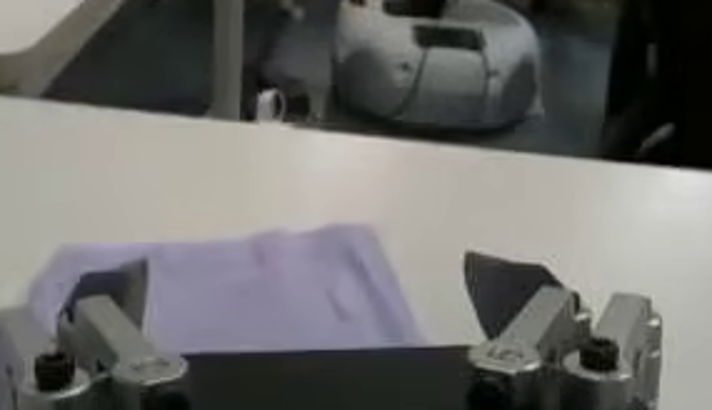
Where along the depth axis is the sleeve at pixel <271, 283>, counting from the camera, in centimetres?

37.1

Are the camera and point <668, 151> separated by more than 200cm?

No

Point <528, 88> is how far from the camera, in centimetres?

222.2

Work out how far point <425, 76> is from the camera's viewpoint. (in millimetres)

2095

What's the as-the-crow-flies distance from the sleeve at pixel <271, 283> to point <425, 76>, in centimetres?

177.4

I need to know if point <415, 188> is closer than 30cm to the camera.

No

